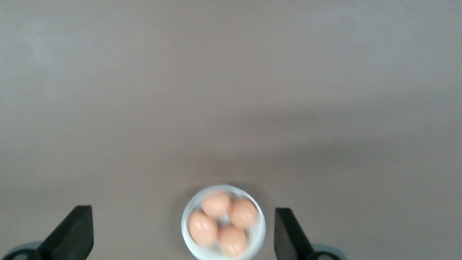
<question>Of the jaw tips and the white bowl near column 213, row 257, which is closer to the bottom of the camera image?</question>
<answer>the white bowl near column 213, row 257</answer>
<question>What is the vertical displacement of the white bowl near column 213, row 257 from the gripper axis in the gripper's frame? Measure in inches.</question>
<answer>8 down</answer>
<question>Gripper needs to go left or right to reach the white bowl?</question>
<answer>right</answer>
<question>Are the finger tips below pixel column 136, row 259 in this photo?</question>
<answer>no</answer>
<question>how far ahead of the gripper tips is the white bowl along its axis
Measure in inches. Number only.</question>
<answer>11</answer>
